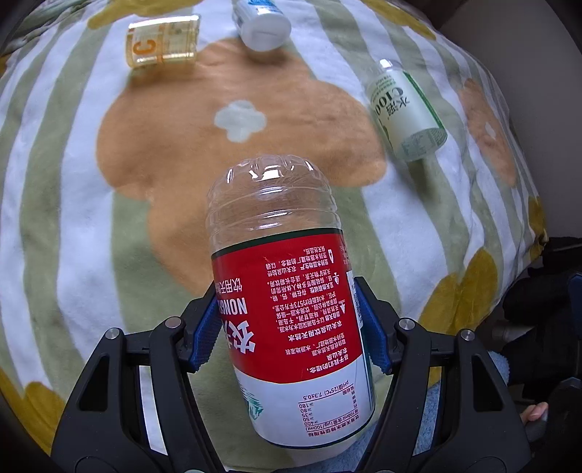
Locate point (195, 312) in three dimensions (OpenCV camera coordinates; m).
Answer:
(-0.040, 0.037, 0.086)

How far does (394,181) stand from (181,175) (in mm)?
209

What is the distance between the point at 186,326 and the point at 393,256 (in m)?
0.181

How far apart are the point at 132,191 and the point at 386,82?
27.0 cm

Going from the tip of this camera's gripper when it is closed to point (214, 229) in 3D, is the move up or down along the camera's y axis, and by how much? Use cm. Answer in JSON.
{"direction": "up", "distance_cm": 3.4}

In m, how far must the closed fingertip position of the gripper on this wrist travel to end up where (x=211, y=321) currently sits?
0.054

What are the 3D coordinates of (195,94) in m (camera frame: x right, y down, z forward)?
(-0.096, -0.136, 0.188)

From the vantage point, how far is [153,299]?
142 mm

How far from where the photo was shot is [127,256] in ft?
0.472

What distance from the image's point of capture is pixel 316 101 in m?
0.220

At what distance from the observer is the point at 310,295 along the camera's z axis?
7.6cm

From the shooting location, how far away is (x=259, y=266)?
79 millimetres

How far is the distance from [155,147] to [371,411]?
242mm

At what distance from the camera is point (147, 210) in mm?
158

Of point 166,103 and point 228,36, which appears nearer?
point 166,103

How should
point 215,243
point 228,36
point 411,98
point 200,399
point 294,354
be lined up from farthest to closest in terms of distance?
point 228,36, point 411,98, point 200,399, point 215,243, point 294,354

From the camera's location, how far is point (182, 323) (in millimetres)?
77

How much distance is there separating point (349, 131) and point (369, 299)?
185 mm

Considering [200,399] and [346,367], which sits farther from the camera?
[200,399]

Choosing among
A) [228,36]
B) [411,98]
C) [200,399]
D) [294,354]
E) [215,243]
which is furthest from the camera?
[228,36]

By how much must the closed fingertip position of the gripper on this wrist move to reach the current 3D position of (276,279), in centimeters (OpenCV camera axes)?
(-0.4, -1.6, -5.4)

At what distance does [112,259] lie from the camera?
0.140m

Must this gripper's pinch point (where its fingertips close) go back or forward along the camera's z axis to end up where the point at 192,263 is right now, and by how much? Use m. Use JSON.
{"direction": "forward", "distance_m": 0.029}

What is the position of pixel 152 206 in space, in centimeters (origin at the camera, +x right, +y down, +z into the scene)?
(-11.3, -1.6, 16.2)

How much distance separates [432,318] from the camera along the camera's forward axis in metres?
0.180

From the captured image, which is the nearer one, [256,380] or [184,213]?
[256,380]
